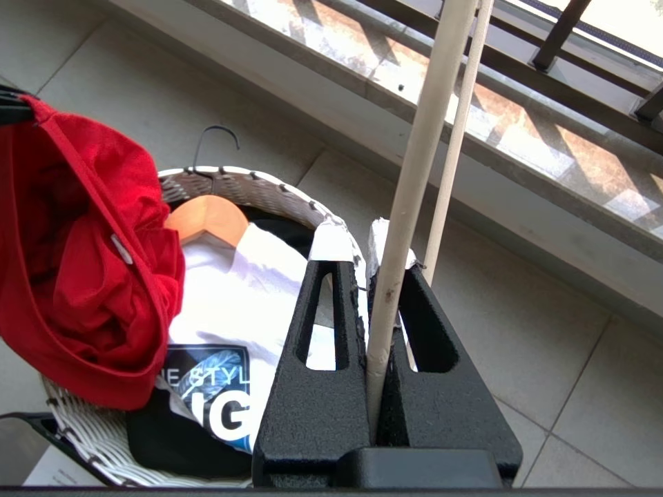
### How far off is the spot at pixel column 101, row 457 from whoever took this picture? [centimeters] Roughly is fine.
44 cm.

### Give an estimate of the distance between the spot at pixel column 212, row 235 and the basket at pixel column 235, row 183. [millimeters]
73 mm.

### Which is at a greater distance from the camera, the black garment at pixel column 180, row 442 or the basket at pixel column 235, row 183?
The basket.

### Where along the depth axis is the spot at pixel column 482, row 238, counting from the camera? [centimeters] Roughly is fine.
82 cm.

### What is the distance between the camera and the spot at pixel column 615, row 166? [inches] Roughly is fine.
22 in.

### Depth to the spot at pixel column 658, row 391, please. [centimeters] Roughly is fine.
74 cm.

